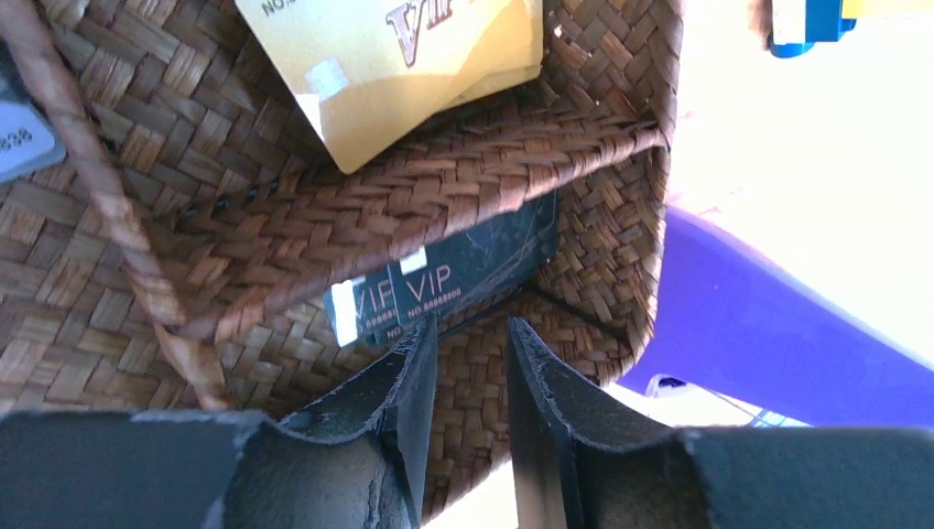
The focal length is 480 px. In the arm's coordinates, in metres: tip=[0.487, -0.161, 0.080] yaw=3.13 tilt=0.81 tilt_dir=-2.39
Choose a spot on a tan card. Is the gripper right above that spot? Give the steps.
Tan card: pixel (378, 60)
Where the gripper would land: (408, 285)
Offset right in the image ≈ -0.013 m
Offset up in the image ≈ 0.076 m
Image right, in the arm's axes = (cos(yaw), sin(yaw)) = (cos(3.13), sin(3.13)) = (-1.000, 0.012)
Image up, in the arm's axes = (-sin(yaw), cos(yaw)) = (-0.012, -1.000)
Move = offset right × image right + offset up × image up = -0.013 × (-1.000, 0.012) + 0.076 × (-0.012, -1.000) = (0.012, -0.076) m
New position = tip + move = (0.487, -0.161) + (0.012, -0.076) = (0.499, -0.237) m
Distance to move = √(0.012² + (-0.076)²) = 0.077 m
Lined up (within 0.02 m)? 0.077 ≥ 0.02, so no
